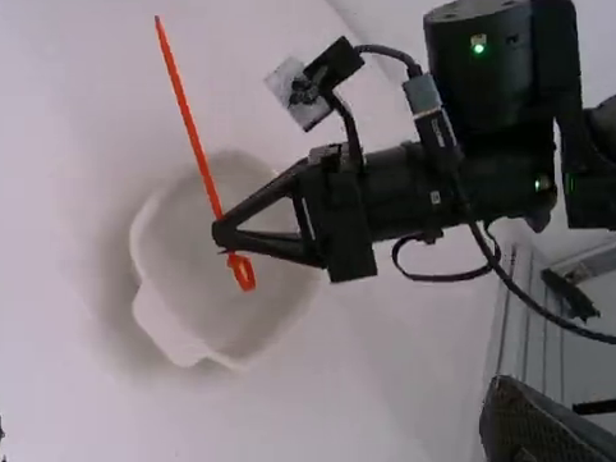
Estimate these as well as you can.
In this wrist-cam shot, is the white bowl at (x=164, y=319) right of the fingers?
no

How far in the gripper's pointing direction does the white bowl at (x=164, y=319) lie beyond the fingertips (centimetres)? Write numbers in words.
nineteen centimetres

